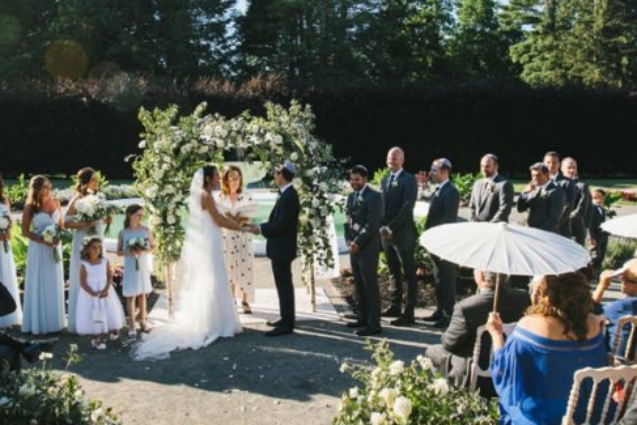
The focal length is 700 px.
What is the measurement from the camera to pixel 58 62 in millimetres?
44332

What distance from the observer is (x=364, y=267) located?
30.0 ft

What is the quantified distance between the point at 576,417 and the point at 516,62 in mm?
55334

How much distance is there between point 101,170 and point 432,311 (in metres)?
22.7

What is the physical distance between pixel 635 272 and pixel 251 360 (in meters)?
4.14

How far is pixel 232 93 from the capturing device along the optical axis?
30.8 meters

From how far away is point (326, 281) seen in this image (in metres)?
11.8

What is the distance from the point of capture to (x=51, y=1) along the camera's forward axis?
47151 millimetres

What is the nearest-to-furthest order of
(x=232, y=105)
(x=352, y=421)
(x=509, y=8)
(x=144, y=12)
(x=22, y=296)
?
(x=352, y=421)
(x=22, y=296)
(x=232, y=105)
(x=144, y=12)
(x=509, y=8)

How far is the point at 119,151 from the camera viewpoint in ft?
98.8

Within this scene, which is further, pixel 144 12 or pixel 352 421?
pixel 144 12

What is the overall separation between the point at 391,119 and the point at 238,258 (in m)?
22.2

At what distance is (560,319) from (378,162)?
85.2 ft

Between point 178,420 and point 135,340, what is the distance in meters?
2.41

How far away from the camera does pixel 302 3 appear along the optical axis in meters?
47.0

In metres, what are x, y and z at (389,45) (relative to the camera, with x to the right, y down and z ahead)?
(4.93, -11.96, 49.20)

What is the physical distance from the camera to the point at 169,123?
9765mm

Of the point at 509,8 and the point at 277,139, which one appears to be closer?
the point at 277,139

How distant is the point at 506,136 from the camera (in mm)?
31821

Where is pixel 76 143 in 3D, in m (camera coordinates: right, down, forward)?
(-10.88, -3.11, 30.23)

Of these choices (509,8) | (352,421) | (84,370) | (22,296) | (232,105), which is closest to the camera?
(352,421)

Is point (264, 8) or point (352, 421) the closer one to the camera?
point (352, 421)

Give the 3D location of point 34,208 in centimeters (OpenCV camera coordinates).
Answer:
(-370, -5, 879)
